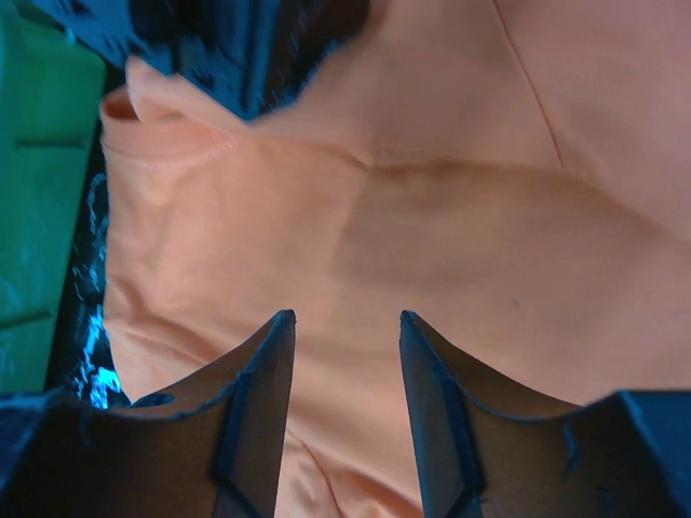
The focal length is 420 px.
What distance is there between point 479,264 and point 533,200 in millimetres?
32

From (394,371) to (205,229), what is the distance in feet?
0.395

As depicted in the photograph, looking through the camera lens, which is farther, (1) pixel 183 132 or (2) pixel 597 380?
(1) pixel 183 132

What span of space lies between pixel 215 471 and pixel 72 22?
0.110 meters

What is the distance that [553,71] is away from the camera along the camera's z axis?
0.146 meters

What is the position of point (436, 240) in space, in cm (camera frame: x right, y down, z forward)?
(3.6, -1.0, 17.5)

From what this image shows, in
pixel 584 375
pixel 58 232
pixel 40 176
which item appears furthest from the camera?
pixel 58 232

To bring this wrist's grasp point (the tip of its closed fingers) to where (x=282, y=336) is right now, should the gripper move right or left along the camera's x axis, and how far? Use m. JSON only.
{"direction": "left", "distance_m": 0.018}

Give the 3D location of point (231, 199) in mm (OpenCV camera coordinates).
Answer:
(-59, -32, 211)

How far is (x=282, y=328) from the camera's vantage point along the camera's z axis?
0.405 feet

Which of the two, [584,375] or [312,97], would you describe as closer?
[584,375]

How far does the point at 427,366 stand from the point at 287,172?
127mm

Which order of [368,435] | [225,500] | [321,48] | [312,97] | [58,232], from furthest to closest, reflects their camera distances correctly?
[58,232] > [368,435] > [312,97] > [321,48] > [225,500]

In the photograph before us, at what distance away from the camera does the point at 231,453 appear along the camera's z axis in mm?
73

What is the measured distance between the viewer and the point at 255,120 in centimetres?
11.2

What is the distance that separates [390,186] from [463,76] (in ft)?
0.165

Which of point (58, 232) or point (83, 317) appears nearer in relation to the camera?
point (58, 232)

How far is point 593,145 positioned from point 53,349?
367mm

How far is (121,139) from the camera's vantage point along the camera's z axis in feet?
0.713

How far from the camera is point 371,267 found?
189 mm

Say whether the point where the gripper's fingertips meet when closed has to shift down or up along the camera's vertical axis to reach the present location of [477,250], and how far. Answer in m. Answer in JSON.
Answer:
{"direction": "up", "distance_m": 0.024}

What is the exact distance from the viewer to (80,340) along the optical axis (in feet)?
0.977

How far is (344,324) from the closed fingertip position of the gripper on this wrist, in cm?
5.2

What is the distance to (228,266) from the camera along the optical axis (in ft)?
0.725

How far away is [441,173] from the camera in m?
0.169

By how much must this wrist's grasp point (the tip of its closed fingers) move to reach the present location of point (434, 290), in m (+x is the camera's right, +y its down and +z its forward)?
(0.038, -0.008, 0.030)

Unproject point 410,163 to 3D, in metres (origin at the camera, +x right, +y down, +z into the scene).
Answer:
(0.025, -0.041, 0.173)
